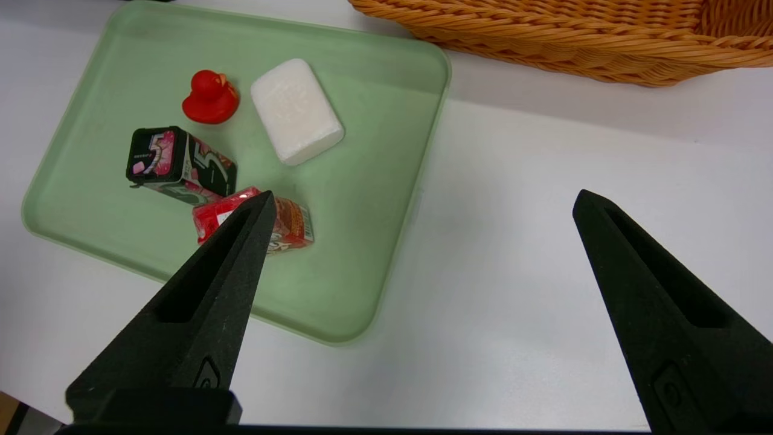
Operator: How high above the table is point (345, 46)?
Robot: Approx. 0.0 cm
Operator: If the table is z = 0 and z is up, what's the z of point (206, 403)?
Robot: Approx. 25.8 cm
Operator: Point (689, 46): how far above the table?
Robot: Approx. 8.9 cm
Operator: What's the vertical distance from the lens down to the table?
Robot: Approx. 31.3 cm
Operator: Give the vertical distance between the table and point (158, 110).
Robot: Approx. 0.0 cm
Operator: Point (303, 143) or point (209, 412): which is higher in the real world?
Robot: Point (209, 412)
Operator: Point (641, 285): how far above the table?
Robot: Approx. 21.9 cm
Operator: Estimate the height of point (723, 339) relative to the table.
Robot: Approx. 23.1 cm
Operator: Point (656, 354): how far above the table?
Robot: Approx. 22.2 cm
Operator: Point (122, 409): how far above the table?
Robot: Approx. 26.2 cm
